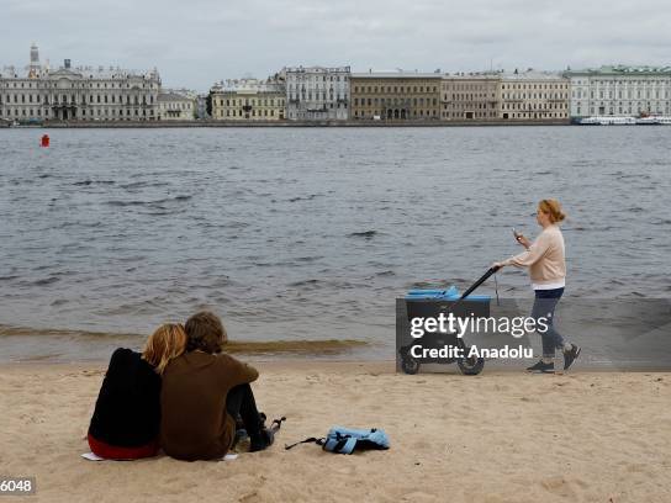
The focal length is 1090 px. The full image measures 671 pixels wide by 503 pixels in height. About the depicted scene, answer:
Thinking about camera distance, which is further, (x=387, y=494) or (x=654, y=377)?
(x=654, y=377)

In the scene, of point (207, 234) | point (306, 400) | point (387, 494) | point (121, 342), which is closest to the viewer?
point (387, 494)

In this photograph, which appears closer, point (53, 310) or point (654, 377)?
point (654, 377)

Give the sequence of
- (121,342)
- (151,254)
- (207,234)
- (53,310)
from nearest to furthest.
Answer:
(121,342), (53,310), (151,254), (207,234)

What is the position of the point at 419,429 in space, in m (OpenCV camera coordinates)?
(0.47, 0.99, 6.05)

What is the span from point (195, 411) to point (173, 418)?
12 centimetres

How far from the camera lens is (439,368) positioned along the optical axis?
25.5 feet

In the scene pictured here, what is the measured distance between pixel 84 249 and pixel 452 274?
23.8ft

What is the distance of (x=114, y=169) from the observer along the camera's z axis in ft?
162

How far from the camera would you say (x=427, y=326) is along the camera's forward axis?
24.3 feet

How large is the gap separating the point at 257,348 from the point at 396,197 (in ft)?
74.1

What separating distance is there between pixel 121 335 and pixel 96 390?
3402 millimetres

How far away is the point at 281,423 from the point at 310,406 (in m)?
0.58

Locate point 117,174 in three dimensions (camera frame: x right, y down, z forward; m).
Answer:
(-9.16, -3.24, 45.63)

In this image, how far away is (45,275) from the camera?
1614 cm

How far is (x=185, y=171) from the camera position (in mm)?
48018

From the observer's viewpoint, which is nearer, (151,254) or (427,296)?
(427,296)

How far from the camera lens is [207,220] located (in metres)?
25.9

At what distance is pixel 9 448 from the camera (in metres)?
5.66

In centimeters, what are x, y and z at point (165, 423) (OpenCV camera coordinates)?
(-82, 83, 524)

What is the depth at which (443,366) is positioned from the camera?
771 centimetres

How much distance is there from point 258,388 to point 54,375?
6.27 ft

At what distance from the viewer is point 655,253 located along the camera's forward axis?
18866mm
